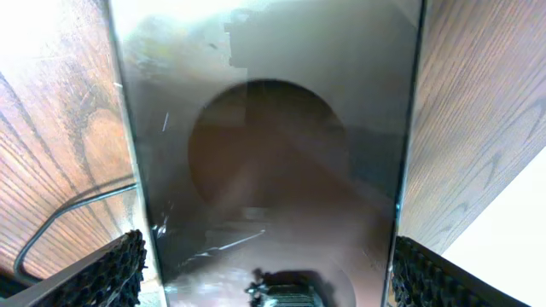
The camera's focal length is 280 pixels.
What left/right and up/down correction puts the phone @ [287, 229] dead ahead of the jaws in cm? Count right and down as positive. [0.5, -1.1]
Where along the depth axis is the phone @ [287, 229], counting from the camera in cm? 8.9
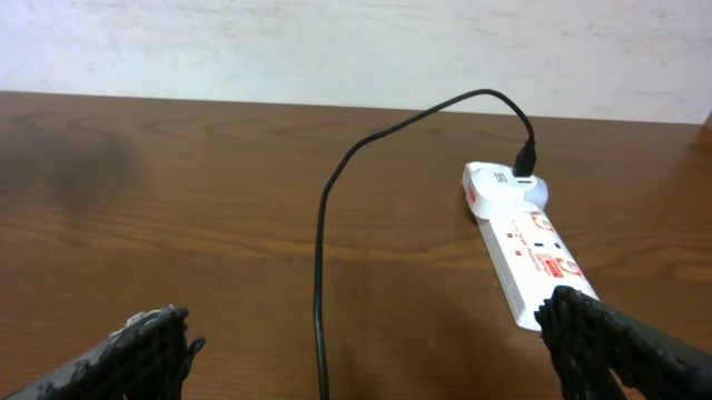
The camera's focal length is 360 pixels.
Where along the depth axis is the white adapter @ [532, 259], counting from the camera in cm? 28.5
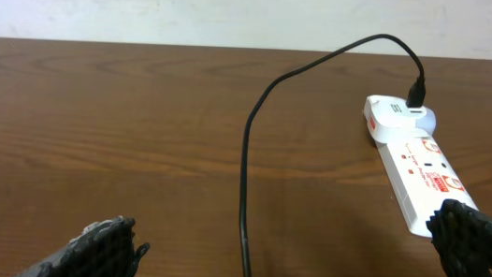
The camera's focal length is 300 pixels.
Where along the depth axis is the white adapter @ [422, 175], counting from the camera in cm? 28.7
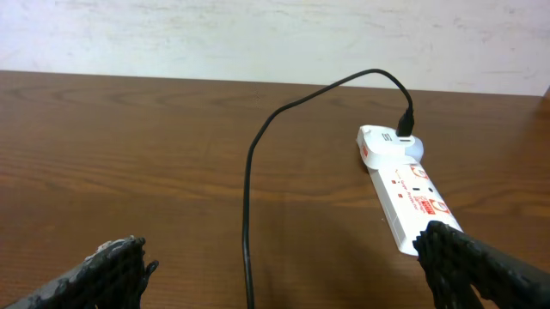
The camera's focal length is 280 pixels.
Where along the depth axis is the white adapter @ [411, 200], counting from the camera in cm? 28.4
